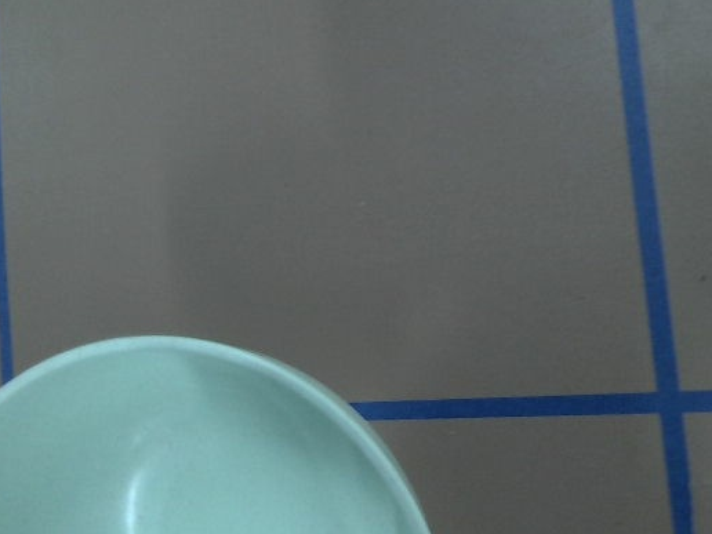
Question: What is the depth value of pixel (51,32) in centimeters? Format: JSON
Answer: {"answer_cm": 42.3}

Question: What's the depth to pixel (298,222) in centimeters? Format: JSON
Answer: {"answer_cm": 36.1}

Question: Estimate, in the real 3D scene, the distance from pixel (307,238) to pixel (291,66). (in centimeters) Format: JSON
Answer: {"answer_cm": 9.9}

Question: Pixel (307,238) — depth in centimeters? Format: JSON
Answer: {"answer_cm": 35.9}

